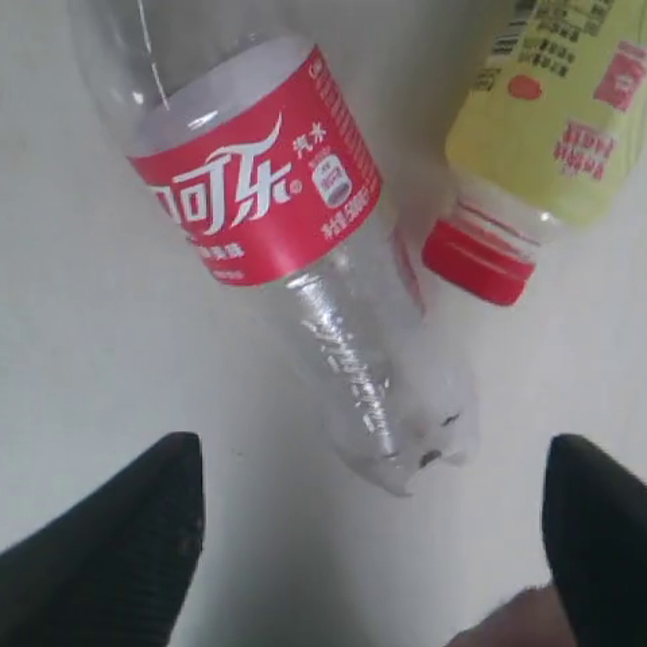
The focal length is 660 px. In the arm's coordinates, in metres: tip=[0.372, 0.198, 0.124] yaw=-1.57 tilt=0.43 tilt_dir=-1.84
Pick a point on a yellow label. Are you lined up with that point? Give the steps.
Yellow label: at (580, 80)
Spot straight below the gripper: (258, 294)
Error right in the picture ≈ 0.108 m
Error up in the picture ≈ 0.053 m
Picture right, in the arm's axes = (cos(yaw), sin(yaw)) = (cos(-1.57), sin(-1.57)) = (0.001, -1.000)
Picture up, in the arm's axes = (-sin(yaw), cos(yaw)) = (1.000, 0.001)
Move = error right × picture right + error up × picture up = 0.108 × (0.001, -1.000) + 0.053 × (1.000, 0.001) = (0.053, -0.108) m
Target = tip + move = (0.372, 0.198) + (0.053, -0.108) = (0.425, 0.090) m
Length of the move = √(0.053² + (-0.108)²) = 0.120 m
Lined up (within 0.02 m)? 0.120 ≥ 0.02, so no
